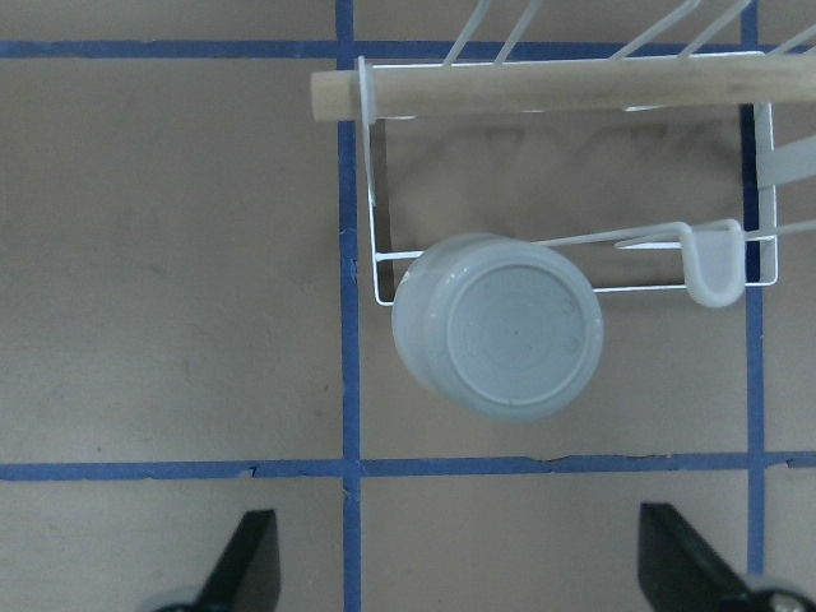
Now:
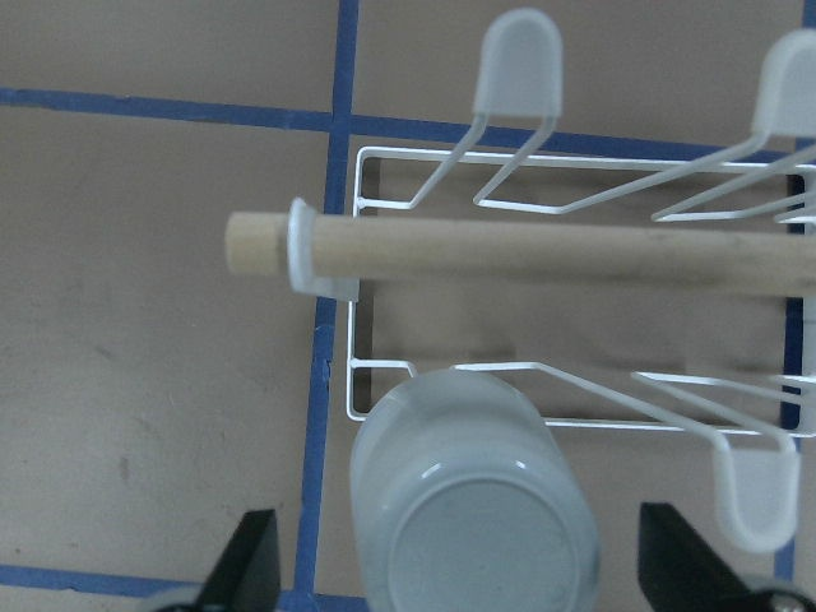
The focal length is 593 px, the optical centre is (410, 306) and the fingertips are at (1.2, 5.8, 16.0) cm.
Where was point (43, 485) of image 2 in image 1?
[116, 390]
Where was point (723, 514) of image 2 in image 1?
[691, 281]
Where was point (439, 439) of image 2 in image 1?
[474, 248]
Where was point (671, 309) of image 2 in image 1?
[645, 189]
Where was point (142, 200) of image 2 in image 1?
[176, 132]
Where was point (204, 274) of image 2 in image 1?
[237, 191]
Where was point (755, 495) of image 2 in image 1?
[713, 264]
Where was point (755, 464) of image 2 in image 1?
[712, 242]
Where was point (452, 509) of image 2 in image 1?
[490, 290]
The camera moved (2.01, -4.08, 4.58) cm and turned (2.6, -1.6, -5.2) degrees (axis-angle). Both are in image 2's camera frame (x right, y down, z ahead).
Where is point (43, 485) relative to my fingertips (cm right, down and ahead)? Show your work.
In image 1: (116, 390)
Lens distortion: small
With the camera's turn undone = (116, 390) rotated by (-2.6, 1.6, 5.2) degrees = (127, 390)
Parallax in y = 390 − 485 = -95 px
Pixels from centre = 390 − 306 = 84 px
Depth = (focal length × move down − pixels from centre × move ahead) / parallax = (593 × (-4.08) − 84 × 4.58) / (-95) = (-2419.44 − 384.72) / (-95) = -2804.16 / (-95) = 29.5 cm
Right of the camera = (x − centre x) × depth / focal length = (43 − 410) × 29.5 / 593 = -18.3 cm
Down from the camera = (y − centre y) × depth / focal length = (485 − 306) × 29.5 / 593 = 8.9 cm
Offset = (right, down, depth) − fingertips = (-18.3, 8.9, 29.5) − (1.2, 5.8, 16.0) = (-19.5, 3.1, 13.5) cm
Would the fingertips close on that exact spot? no
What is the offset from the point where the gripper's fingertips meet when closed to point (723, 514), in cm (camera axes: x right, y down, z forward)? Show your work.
In image 1: (691, 281)
Lens distortion: small
With the camera's turn undone = (691, 281) rotated by (-2.6, 1.6, 5.2) degrees = (711, 334)
Parallax in y = 334 − 514 = -180 px
Pixels from centre = 334 − 306 = 28 px
Depth = (focal length × move down − pixels from centre × move ahead) / parallax = (593 × (-4.08) − 28 × 4.58) / (-180) = (-2419.44 − 128.24) / (-180) = -2547.68 / (-180) = 14.2 cm
Right of the camera = (x − centre x) × depth / focal length = (723 − 410) × 14.2 / 593 = 7.5 cm
Down from the camera = (y − centre y) × depth / focal length = (514 − 306) × 14.2 / 593 = 5.0 cm
Offset = (right, down, depth) − fingertips = (7.5, 5.0, 14.2) − (1.2, 5.8, 16.0) = (6.3, -0.8, -1.8) cm
Would the fingertips close on that exact spot? no
